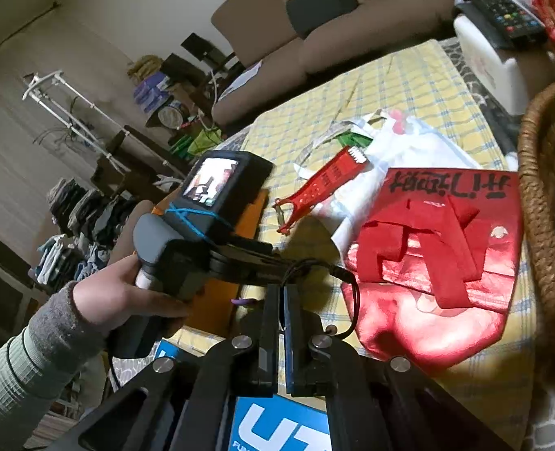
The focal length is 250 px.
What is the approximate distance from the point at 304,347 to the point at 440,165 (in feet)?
0.767

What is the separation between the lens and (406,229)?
0.608 feet

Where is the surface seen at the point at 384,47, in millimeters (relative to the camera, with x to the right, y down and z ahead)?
(404, -673, 714)

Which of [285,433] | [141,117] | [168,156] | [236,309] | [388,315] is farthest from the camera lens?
[141,117]

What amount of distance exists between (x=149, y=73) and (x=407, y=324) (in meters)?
2.379

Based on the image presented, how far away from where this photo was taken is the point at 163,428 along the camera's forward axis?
0.138 feet

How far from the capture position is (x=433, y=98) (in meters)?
0.279

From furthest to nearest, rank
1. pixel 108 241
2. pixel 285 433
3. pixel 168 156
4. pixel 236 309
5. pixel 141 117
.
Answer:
pixel 141 117, pixel 168 156, pixel 108 241, pixel 236 309, pixel 285 433

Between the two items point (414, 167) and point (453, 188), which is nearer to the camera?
point (453, 188)

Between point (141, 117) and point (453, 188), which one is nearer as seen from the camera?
point (453, 188)

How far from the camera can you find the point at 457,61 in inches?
10.79

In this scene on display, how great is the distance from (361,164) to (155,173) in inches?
71.29

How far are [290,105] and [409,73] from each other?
0.312m

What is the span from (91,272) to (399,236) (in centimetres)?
131.6

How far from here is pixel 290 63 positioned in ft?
3.125

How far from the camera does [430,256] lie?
0.537 ft

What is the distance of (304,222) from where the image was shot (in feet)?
1.078

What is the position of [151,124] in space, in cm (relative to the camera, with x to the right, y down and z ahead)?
(-110.1, -88.8, 188.8)

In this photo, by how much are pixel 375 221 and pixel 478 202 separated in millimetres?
94

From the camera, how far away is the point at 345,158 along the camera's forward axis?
318 millimetres

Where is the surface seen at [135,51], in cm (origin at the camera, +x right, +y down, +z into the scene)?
(-129.4, -159.1, 162.3)

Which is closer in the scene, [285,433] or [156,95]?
[285,433]

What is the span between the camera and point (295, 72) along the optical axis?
3.115 feet
